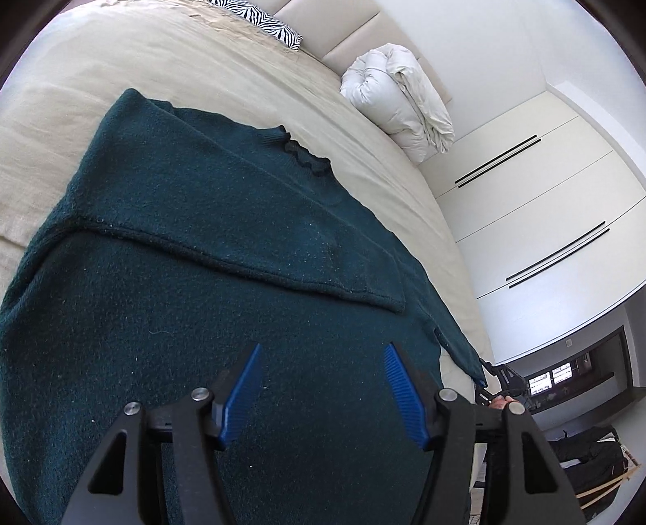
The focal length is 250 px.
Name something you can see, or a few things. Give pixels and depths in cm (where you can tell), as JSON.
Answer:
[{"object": "zebra pillow", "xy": [256, 16]}, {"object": "dark teal knit sweater", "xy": [192, 250], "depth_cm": 15.0}, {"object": "beige bed sheet", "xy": [138, 66]}, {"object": "folded white duvet", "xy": [400, 103], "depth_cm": 103.7}]

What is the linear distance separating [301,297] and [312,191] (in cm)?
16.3

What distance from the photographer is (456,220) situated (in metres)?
2.03

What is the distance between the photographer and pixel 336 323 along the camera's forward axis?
8.82 inches

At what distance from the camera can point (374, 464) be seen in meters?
0.17

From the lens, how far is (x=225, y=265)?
0.17m

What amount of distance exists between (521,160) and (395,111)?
5.127ft

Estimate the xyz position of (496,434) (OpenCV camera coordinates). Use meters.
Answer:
(0.058, 0.056, 0.053)

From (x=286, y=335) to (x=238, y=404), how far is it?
106 millimetres

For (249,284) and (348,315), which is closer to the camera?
(249,284)

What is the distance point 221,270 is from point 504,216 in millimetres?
2244

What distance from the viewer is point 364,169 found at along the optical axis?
56.6 centimetres

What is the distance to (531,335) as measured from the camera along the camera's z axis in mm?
1271

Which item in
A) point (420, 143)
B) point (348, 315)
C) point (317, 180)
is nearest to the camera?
point (348, 315)

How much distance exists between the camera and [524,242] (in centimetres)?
149.2

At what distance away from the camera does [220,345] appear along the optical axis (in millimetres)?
139

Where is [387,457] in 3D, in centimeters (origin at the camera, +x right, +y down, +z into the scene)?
(6.3, 18.7, 18.3)

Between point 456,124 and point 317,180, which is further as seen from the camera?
point 456,124
